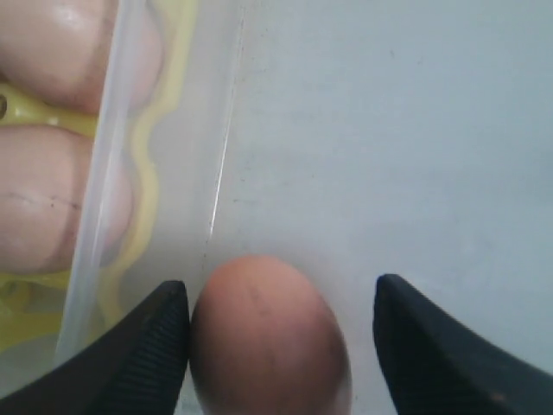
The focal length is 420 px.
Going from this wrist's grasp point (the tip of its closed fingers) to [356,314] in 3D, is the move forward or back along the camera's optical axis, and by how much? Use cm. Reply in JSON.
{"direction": "forward", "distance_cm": 2.5}

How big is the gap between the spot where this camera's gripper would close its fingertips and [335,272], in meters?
0.035

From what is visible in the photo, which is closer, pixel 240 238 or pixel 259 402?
pixel 259 402

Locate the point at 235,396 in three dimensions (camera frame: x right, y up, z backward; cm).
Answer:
(-0.9, -4.6, -9.7)

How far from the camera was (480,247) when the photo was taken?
5.38 inches

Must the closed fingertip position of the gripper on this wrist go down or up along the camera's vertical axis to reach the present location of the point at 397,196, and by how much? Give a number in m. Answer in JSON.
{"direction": "up", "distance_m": 0.032}

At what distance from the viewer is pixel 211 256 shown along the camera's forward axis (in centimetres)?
16.1

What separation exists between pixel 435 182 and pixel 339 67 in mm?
53

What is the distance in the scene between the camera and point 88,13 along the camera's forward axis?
0.110 metres

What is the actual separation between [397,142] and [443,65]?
3.0cm

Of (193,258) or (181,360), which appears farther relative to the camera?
(193,258)

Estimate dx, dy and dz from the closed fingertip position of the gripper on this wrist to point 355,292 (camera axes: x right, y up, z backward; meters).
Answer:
(0.026, -0.001, -0.026)

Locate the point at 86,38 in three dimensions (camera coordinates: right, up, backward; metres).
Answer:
(-0.049, 0.039, -0.111)

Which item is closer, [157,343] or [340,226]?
[157,343]

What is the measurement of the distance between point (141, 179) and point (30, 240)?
3.6cm

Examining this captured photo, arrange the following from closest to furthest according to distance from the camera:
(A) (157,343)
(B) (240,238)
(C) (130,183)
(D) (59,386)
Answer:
(D) (59,386) < (A) (157,343) < (C) (130,183) < (B) (240,238)

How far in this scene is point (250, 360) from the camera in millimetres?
98

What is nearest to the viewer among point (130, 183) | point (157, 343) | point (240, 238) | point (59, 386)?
point (59, 386)

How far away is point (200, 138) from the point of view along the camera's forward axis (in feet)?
0.524

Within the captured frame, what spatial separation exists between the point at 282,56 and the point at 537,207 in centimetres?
10.0

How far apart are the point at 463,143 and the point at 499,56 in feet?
0.101

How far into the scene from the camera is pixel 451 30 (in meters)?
0.146

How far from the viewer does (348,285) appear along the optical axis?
14.7 centimetres

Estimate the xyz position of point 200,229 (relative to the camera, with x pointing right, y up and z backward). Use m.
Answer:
(-0.028, -0.014, -0.160)

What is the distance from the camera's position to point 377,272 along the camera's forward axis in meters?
0.145

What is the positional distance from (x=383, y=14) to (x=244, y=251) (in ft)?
0.324

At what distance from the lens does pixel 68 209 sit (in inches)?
4.41
